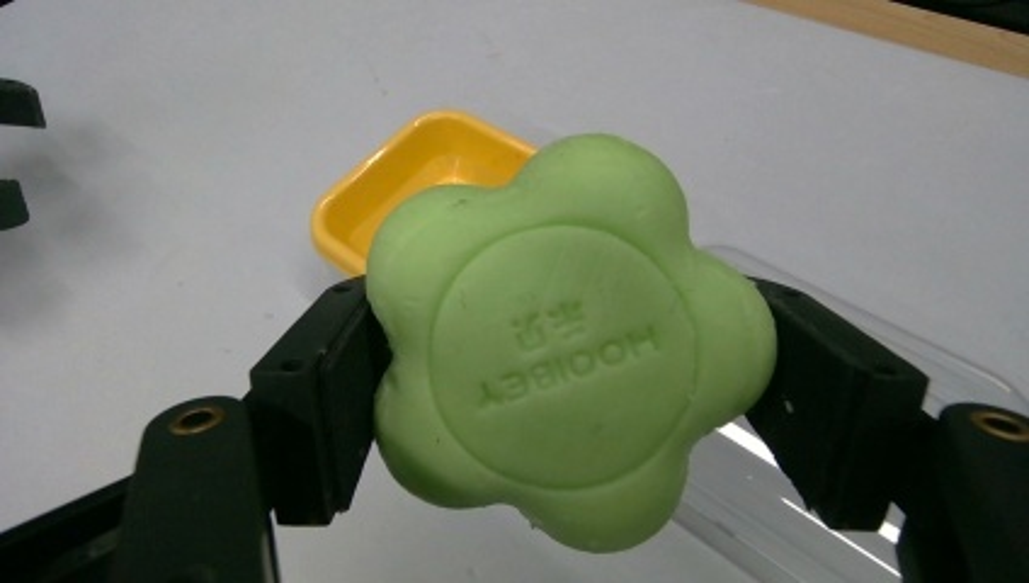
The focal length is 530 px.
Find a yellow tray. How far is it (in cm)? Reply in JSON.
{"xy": [447, 149], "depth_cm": 25.5}
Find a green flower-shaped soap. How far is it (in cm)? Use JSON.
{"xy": [581, 334], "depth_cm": 7.2}
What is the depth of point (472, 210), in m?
0.074
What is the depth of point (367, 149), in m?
0.289
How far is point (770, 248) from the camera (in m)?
0.234
